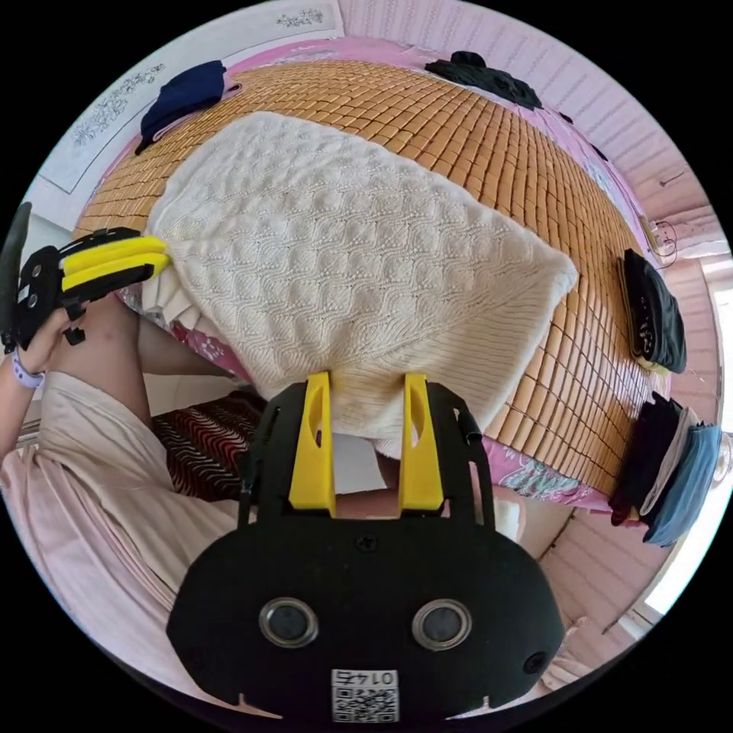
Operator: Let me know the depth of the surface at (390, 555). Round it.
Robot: 4cm.
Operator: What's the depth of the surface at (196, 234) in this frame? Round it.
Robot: 8cm from the camera.
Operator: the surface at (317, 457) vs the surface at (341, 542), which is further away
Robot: The surface at (317, 457) is further away.
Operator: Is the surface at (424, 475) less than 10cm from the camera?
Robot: yes
